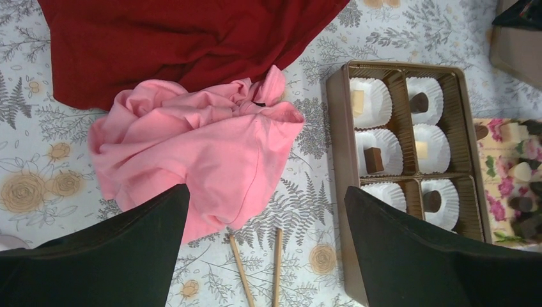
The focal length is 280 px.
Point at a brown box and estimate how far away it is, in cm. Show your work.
Pixel: (392, 71)
Edge pixels: (335, 185), (479, 170)
Apparent size = sqrt((479 - 335)^2 + (185 - 170)^2) = 145 px
True size ≈ 21.0 cm
Depth = focal length * true size / apparent size = 280 * 21.0 / 145 = 40.6 cm
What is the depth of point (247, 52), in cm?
37.2
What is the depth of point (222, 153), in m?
0.27
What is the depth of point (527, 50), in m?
0.53
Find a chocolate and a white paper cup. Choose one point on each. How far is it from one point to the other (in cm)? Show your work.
Chocolate: at (373, 156), depth ≈ 38.8 cm
White paper cup: at (375, 116), depth ≈ 40.7 cm
Offset in the image plane ≈ 6.0 cm
Depth offset = 40.7 - 38.8 = 1.9 cm
Distance = sqrt(offset in the image plane^2 + depth offset^2) = sqrt(6.0^2 + 1.9^2) = 6.3 cm
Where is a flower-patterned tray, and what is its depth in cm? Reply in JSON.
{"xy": [499, 153], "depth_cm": 47.0}
